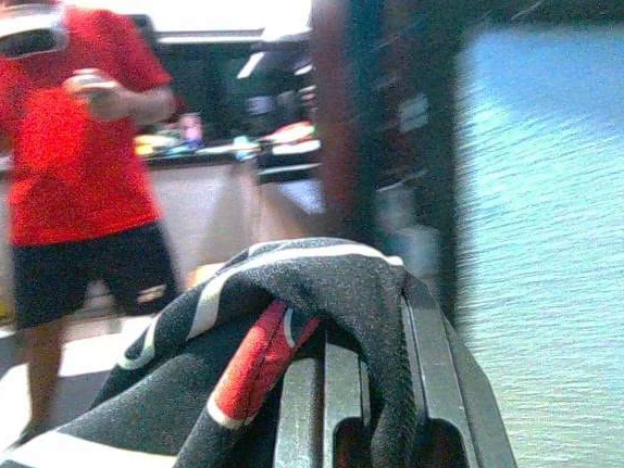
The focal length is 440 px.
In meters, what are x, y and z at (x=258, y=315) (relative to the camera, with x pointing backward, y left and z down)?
(-0.090, 0.011, 0.016)

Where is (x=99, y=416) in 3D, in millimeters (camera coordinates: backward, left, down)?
(-96, 45, 39)

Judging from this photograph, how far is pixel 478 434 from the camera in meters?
0.06

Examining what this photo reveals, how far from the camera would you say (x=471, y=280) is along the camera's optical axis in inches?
8.10

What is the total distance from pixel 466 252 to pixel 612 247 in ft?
0.24

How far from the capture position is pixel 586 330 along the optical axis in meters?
0.22

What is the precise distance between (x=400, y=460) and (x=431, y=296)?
31 mm

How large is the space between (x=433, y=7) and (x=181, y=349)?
0.16 m

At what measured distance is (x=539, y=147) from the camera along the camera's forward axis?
0.19m

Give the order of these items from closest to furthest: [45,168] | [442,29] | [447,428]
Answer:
[447,428] < [442,29] < [45,168]

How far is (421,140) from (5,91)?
3.884 ft

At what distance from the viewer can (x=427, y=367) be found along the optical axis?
71 mm

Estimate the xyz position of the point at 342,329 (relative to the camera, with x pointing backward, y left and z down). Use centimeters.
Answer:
(-7.7, -0.5, 1.6)

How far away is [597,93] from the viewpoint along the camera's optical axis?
0.18m

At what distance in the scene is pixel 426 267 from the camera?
0.700ft

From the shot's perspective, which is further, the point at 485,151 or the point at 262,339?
the point at 485,151

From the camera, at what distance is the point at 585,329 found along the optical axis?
21.9cm

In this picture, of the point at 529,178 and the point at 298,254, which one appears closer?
the point at 298,254

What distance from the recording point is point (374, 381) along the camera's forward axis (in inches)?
2.84

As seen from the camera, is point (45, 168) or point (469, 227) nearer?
point (469, 227)

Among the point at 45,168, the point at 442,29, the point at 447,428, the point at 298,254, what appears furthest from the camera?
the point at 45,168

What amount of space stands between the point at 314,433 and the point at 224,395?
0.02 m

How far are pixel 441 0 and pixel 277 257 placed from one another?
0.15 metres
